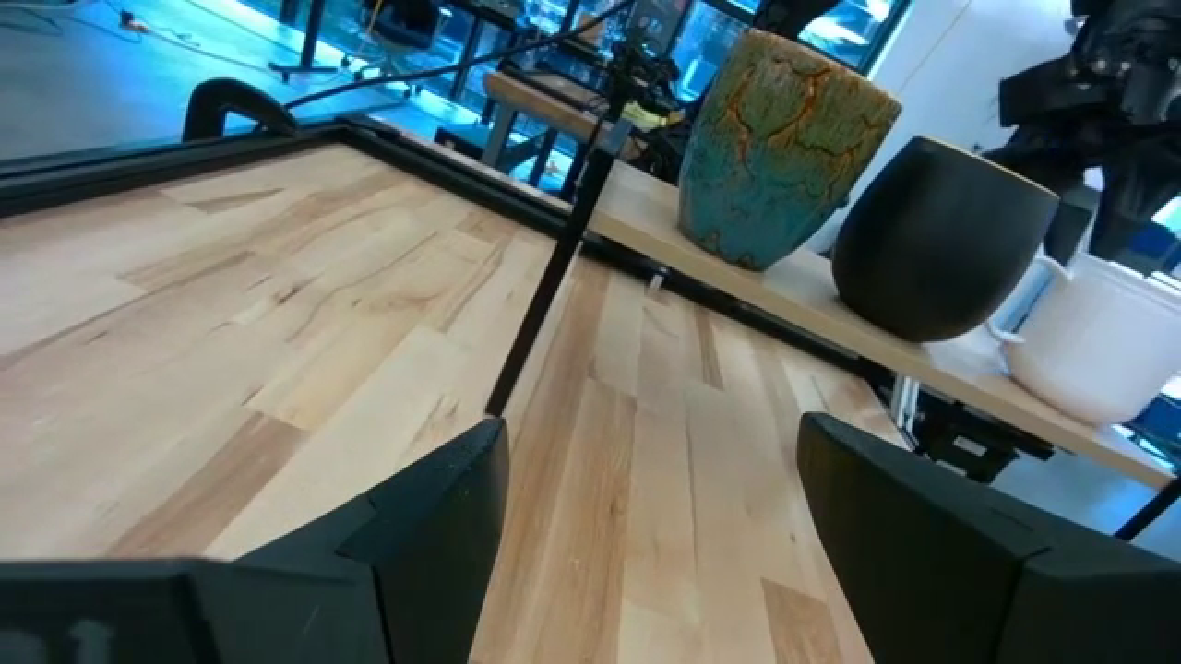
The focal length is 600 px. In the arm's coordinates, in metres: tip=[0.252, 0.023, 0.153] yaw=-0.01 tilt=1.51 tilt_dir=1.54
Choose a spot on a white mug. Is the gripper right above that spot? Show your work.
White mug: at (1093, 353)
Spot straight below the gripper: below the picture
Offset right in the picture ≈ 0.307 m
Offset up in the picture ≈ 0.238 m
Picture right, in the arm's axes = (cos(yaw), sin(yaw)) = (cos(-0.01), sin(-0.01)) = (1.000, -0.010)
Picture up, in the arm's axes = (-sin(yaw), cos(yaw)) = (0.010, 1.000)
Move = offset right × picture right + offset up × picture up = 0.307 × (1.000, -0.010) + 0.238 × (0.010, 1.000) = (0.309, 0.235) m
New position = tip + move = (0.252, 0.023) + (0.309, 0.235) = (0.561, 0.258) m
Length of the move = √(0.309² + 0.235²) = 0.388 m
Lined up (within 0.02 m)? 0.388 ≥ 0.02, so no
